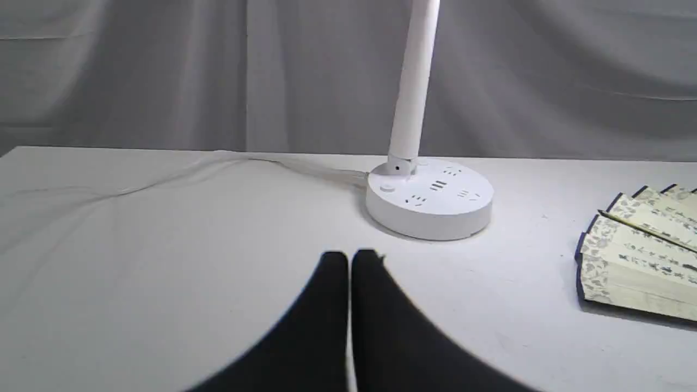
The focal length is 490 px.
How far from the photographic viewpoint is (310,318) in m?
0.084

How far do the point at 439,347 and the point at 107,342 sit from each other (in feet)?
1.231

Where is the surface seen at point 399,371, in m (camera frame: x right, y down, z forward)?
(0.006, 0.025, 0.067)

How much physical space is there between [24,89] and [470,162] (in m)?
1.301

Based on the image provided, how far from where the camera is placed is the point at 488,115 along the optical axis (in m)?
1.513

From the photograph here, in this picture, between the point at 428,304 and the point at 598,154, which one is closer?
the point at 428,304

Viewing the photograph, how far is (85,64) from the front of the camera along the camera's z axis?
136.5 centimetres

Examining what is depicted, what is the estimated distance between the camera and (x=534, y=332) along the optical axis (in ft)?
1.335

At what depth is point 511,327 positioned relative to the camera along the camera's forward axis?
411 millimetres

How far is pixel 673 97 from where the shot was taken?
152.3 cm

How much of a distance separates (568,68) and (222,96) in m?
1.009

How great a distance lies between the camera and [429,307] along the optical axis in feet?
1.411

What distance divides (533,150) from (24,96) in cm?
150.8

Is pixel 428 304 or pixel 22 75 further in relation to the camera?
pixel 22 75

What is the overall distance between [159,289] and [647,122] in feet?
5.196

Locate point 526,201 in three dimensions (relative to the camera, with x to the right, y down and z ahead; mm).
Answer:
(215, 22, 615)

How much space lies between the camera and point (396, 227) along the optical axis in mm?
536

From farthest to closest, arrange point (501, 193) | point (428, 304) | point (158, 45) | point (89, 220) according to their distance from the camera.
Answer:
point (158, 45) > point (501, 193) > point (89, 220) > point (428, 304)

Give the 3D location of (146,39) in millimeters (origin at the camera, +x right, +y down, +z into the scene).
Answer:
(-545, -382, 1325)

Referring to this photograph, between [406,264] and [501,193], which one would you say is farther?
[501,193]

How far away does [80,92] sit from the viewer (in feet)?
4.582

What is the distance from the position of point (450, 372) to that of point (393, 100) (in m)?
1.408

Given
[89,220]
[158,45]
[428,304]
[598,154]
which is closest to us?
[428,304]
